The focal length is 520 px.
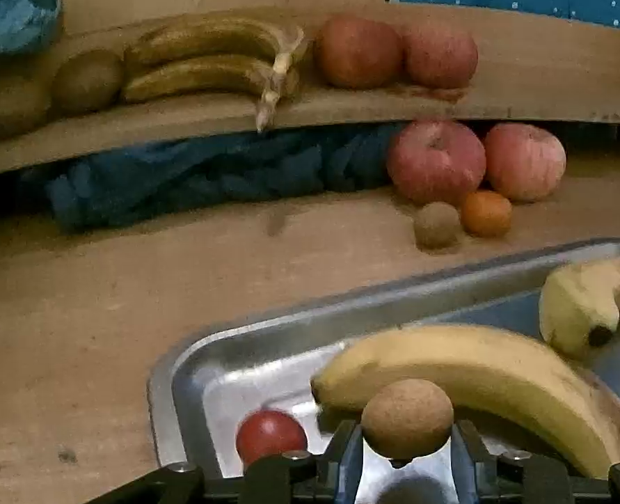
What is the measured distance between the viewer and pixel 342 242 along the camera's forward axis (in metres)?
0.33

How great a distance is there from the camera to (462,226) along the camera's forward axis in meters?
0.34

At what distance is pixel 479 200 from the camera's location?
1.069ft

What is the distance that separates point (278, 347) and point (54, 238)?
22.2 cm

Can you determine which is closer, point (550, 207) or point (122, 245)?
point (122, 245)

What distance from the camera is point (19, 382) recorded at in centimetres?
22.7

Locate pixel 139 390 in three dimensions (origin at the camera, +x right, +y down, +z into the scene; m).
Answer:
(-0.078, 0.060, 0.221)

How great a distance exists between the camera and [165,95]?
40.6cm

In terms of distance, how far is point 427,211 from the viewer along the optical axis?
1.030 ft

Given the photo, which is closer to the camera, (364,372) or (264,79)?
(364,372)

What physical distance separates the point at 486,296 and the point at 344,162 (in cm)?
16.3

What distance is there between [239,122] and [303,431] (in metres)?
0.24

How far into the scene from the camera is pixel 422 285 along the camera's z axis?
0.842 ft

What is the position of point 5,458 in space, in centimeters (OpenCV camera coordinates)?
(-13.6, 8.2, 18.5)

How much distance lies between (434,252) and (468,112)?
0.435 ft

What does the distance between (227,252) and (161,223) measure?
0.07 metres

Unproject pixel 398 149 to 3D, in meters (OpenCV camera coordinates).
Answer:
(0.059, -0.072, 0.355)

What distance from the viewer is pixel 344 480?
108mm

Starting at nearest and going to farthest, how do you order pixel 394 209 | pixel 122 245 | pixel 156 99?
pixel 122 245 < pixel 394 209 < pixel 156 99

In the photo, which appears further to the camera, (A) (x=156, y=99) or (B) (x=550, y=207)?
(A) (x=156, y=99)

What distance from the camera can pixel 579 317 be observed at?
0.17 meters

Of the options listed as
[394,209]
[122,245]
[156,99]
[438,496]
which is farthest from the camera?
[156,99]

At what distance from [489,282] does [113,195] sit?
0.25 metres
